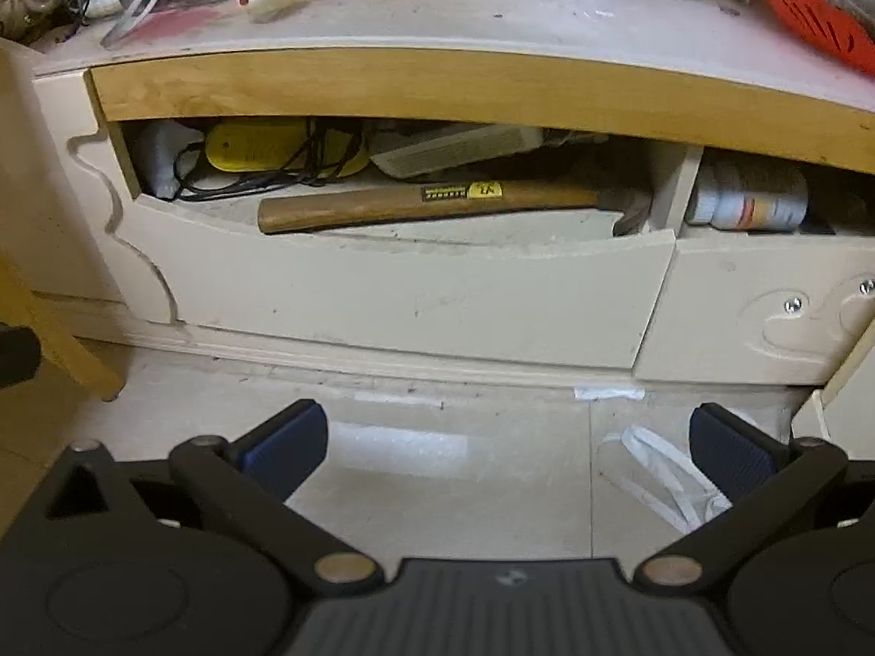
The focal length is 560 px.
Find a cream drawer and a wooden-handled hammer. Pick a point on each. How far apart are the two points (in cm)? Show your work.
Cream drawer: pixel (746, 308), depth: about 43.8 cm
Wooden-handled hammer: pixel (391, 203), depth: about 44.1 cm
Difference across the image: about 30.5 cm
Depth difference = 44.1 - 43.8 = 0.3 cm
Distance = sqrt(difference across the image^2 + depth difference^2) = sqrt(30.5^2 + 0.3^2) = 30.5 cm
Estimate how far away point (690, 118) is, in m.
0.338
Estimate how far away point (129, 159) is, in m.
0.401
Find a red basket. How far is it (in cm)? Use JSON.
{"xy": [805, 13], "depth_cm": 33.6}
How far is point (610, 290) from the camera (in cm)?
44.6
